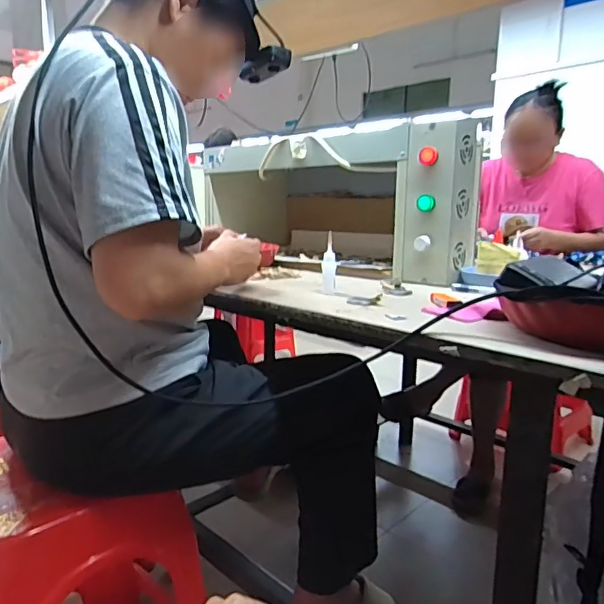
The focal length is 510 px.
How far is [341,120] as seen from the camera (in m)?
1.858

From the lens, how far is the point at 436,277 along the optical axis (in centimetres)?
92.1

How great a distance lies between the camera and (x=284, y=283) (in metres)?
0.891

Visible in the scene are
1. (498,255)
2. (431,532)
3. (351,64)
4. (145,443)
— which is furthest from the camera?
(351,64)

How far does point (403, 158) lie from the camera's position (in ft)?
3.059

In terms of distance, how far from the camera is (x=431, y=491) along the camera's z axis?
5.710ft

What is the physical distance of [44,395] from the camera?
0.616 m

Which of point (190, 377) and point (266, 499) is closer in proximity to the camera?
point (190, 377)

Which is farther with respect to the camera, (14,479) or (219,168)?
(219,168)

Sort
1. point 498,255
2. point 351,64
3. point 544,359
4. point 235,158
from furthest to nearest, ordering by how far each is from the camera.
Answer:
point 351,64 > point 235,158 > point 498,255 > point 544,359

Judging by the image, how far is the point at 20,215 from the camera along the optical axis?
0.569 metres

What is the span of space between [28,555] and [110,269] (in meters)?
0.372

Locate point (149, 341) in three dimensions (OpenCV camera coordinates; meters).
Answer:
(-0.192, 0.050, 0.638)

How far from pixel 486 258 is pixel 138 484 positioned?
2.231ft

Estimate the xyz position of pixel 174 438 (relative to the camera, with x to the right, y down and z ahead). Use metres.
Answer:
(-0.164, 0.176, 0.660)

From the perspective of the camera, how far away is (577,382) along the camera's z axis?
46.7cm

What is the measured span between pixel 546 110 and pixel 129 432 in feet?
5.804

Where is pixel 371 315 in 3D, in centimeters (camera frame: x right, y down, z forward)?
(8.8, 1.6, 65.5)

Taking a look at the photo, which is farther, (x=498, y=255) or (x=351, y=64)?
(x=351, y=64)

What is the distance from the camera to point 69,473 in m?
0.709

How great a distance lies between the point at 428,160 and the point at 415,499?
110.2 centimetres

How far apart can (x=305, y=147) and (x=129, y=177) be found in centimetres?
64.3

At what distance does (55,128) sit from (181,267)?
0.196 m
